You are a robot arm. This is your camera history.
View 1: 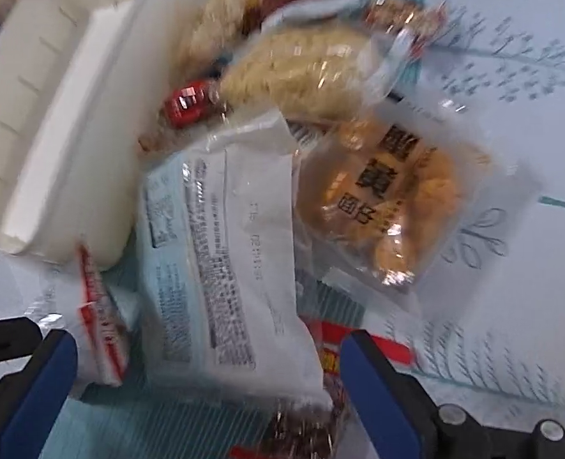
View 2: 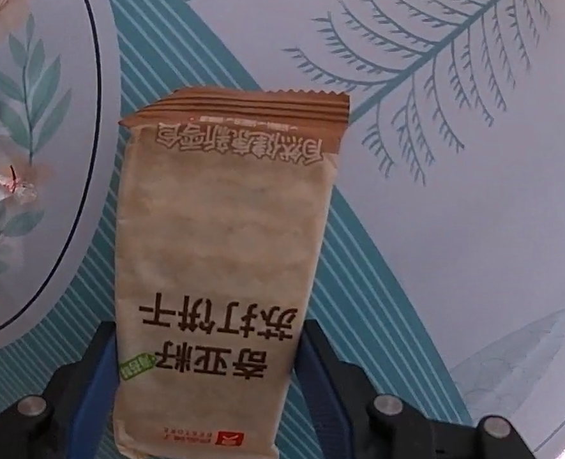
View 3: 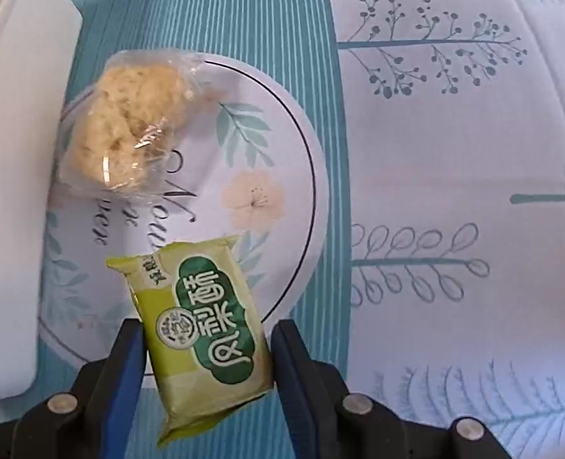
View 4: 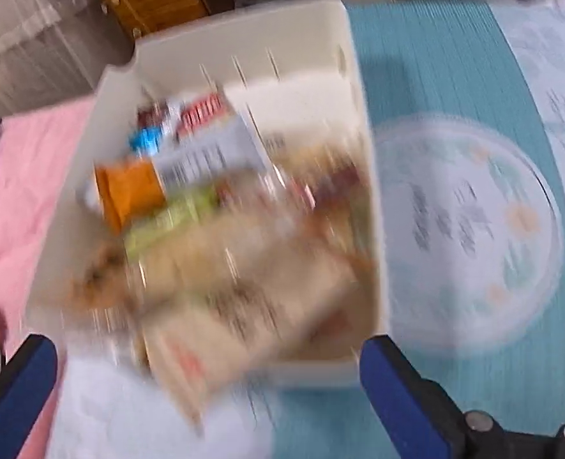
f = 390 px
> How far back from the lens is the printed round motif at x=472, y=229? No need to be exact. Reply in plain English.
The distance from the camera to the printed round motif at x=472, y=229 comes out to 28 cm.
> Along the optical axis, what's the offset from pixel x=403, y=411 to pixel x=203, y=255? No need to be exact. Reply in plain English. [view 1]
Pixel x=203, y=255 sits deeper in the scene than pixel x=403, y=411, by 11 cm.
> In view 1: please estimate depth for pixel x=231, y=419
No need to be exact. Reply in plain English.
From where the picture was taken, pixel x=231, y=419 is about 22 cm away.
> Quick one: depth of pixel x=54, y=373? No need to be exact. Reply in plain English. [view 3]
Looking through the camera, pixel x=54, y=373 is about 19 cm away.
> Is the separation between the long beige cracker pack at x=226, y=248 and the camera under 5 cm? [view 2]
No
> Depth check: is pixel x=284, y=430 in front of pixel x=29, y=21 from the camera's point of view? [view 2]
No
